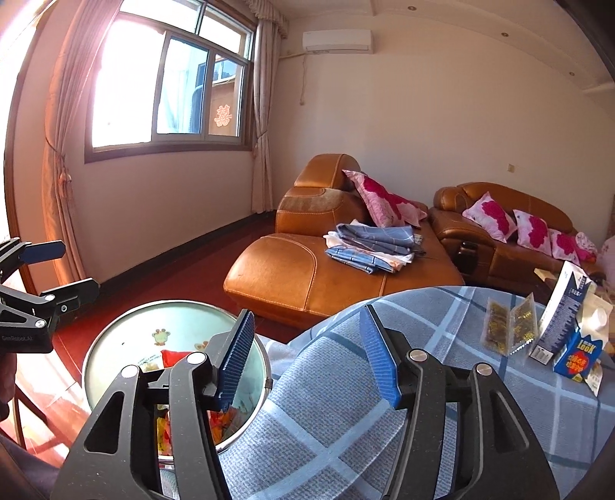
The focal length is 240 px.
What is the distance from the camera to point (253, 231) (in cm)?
244.1

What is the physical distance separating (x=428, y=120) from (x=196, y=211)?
2.472m

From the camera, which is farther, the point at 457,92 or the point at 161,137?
the point at 457,92

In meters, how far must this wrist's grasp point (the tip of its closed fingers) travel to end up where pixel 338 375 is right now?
0.101

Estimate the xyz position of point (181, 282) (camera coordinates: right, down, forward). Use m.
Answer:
(-0.837, 0.203, 1.461)

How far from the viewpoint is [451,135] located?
1.951 meters

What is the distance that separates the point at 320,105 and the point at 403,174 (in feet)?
3.946

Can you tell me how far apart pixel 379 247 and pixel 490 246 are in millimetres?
1164

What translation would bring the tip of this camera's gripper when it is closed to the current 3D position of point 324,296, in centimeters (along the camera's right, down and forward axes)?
(7.1, 11.8, 69.0)

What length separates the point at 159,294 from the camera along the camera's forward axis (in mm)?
1291

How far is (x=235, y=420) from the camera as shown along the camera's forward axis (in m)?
0.246

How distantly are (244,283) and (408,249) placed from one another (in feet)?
2.271

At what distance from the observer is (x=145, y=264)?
1424mm

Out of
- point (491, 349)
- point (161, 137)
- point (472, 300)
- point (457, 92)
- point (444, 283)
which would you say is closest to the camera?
point (491, 349)

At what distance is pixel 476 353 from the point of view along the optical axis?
209 mm

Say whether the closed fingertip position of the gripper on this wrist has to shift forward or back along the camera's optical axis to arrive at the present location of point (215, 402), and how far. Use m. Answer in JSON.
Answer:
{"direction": "back", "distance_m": 0.068}

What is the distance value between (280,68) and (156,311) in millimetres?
3072

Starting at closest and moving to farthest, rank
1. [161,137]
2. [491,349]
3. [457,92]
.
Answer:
[491,349], [161,137], [457,92]

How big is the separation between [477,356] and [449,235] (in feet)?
5.143

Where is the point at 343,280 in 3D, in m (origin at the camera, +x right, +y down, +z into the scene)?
(0.144, 0.103, 0.854)

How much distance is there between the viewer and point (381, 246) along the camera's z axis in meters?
0.945

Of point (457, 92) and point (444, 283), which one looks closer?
point (444, 283)

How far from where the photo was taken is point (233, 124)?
2.223 m

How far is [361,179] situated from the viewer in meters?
1.429

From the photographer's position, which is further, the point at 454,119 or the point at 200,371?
the point at 454,119

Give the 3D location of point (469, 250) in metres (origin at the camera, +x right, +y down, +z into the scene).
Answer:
(1.210, -0.016, 1.435)

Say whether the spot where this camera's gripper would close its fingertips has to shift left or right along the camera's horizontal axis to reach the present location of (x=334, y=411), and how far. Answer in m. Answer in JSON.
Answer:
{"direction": "right", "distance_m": 0.023}
